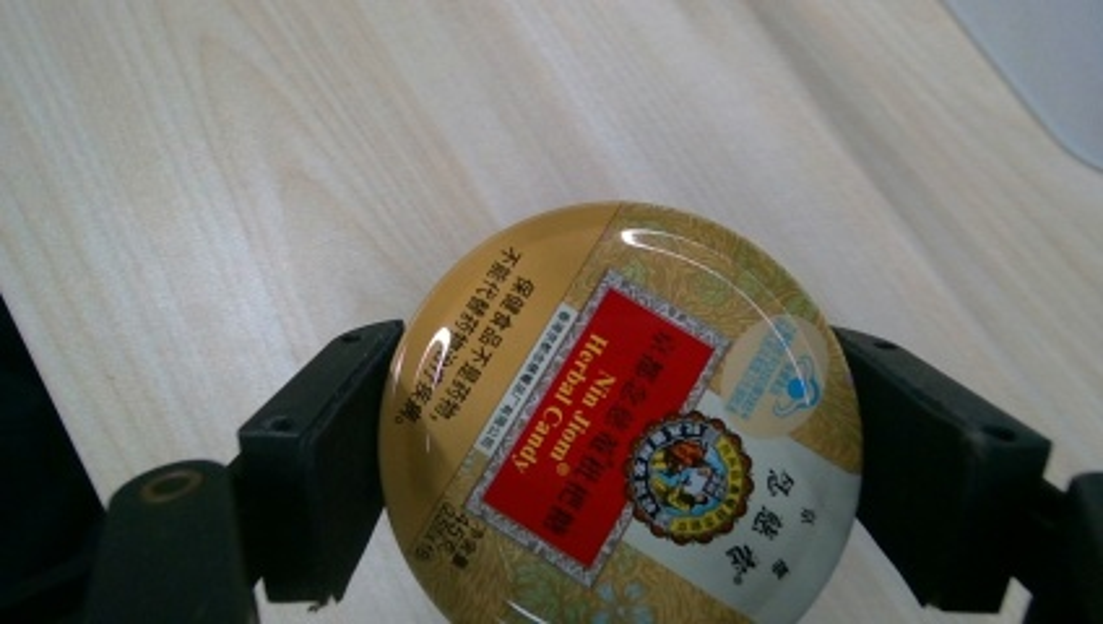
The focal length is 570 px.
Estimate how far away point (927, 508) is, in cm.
7.0
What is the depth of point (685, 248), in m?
0.079
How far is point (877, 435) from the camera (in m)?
0.079
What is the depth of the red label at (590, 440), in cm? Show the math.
Actual size ≈ 3.3 cm
Edges: (535, 533), (664, 319)
Apparent size = √((664 - 535)² + (533 - 319)²) = 250 px
Depth = focal length · actual size / apparent size = 570 · 3.3 / 250 = 7.5 cm
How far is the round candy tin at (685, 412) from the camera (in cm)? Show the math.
Actual size ≈ 6.6 cm
Edges: (383, 412), (857, 412)
Apparent size = 857 - 383 = 474 px
Depth = focal length · actual size / apparent size = 570 · 6.6 / 474 = 7.9 cm
